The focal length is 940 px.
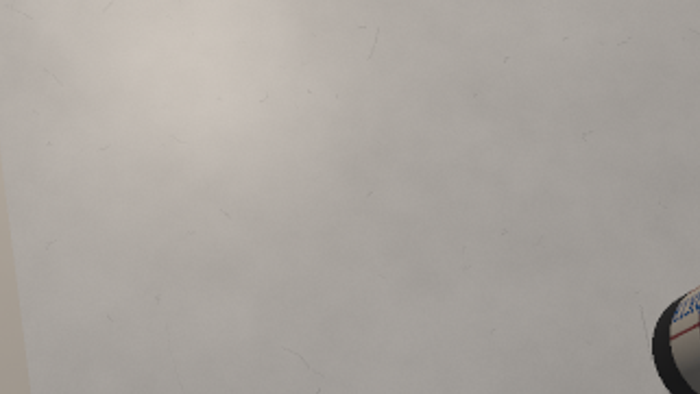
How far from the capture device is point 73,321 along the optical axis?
11.87 inches

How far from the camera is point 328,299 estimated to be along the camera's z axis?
0.311 meters

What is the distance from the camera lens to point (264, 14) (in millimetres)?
346

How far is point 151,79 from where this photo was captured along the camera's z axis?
0.334 m

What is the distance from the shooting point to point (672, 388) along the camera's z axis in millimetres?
305

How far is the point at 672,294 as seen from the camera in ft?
1.048

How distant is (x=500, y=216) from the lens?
0.325 meters

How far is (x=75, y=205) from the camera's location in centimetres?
31.6
